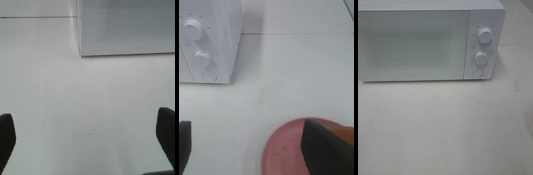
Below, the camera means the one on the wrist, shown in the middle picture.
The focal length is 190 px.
vertical gripper jog to the burger located at x=353, y=138 in wrist frame	down by 10.6 centimeters
fingertip approach offset of the burger located at x=353, y=138	13.6 centimeters
the burger located at x=353, y=138 side-to-side offset from the fingertips	right by 16.2 centimeters
